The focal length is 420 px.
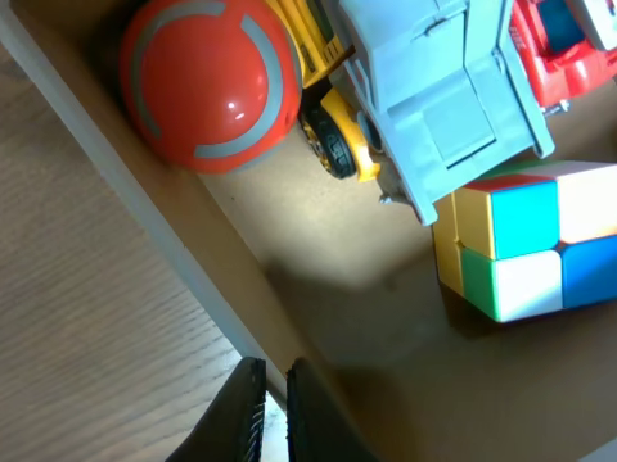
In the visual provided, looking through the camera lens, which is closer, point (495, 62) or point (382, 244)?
point (495, 62)

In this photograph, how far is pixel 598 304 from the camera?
16.8 cm

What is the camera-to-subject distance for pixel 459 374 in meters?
0.177

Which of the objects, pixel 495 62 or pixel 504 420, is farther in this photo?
pixel 504 420

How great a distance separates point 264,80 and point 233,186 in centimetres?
7.6

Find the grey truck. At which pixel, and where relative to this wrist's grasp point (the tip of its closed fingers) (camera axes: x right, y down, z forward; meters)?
[441,103], offset (0.047, -0.071, 0.028)

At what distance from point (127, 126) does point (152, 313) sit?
0.353 feet

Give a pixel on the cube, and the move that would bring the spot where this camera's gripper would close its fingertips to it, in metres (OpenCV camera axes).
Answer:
(531,238), offset (0.086, -0.031, 0.057)

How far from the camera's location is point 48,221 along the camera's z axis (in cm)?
17.6

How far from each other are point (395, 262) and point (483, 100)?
90 mm

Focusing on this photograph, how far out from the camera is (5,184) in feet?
0.557

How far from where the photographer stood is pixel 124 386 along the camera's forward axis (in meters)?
0.196

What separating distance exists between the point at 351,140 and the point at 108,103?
0.079 m

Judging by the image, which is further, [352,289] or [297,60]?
[352,289]

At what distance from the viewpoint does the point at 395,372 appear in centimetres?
20.0

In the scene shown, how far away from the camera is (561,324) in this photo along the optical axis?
170 mm

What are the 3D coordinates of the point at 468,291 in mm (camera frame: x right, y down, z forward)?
(64, 25, 174)

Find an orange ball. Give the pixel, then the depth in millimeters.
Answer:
[210,82], 106 millimeters

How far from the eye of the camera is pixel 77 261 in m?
0.181

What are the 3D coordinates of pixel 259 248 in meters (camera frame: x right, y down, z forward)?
(-0.022, 0.008, 0.187)
